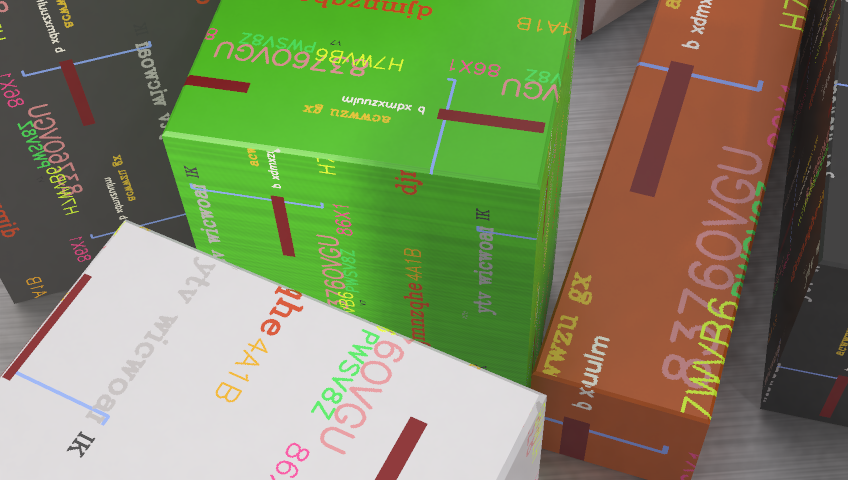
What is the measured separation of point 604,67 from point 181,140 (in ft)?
0.693

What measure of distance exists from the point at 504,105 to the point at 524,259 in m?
0.033

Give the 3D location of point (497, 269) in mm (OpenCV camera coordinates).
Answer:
(16, 6, 261)

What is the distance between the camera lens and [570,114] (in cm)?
41.1

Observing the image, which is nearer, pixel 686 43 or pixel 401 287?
pixel 401 287

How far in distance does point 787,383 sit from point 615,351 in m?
0.054

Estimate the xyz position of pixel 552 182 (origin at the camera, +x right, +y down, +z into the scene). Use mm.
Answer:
(29, -13, 280)

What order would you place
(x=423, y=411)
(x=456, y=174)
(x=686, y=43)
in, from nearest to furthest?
(x=423, y=411) < (x=456, y=174) < (x=686, y=43)

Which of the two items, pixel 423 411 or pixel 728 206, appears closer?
pixel 423 411

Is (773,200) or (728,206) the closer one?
(728,206)

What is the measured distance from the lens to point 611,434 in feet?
1.045

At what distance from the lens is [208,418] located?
15.9 cm

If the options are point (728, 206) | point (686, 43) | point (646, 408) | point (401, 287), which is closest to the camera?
point (401, 287)

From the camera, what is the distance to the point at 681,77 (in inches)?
14.36

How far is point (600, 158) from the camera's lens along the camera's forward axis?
399mm

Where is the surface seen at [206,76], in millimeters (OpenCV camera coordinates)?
(-45, -34, 256)

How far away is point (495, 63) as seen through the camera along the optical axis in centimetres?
25.6

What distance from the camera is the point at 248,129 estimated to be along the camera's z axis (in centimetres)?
24.7

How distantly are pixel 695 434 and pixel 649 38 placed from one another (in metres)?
0.130

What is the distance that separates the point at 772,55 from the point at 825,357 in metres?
0.101

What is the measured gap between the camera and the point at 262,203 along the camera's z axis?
260mm

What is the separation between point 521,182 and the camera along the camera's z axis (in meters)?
0.237

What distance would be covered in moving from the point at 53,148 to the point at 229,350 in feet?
0.592
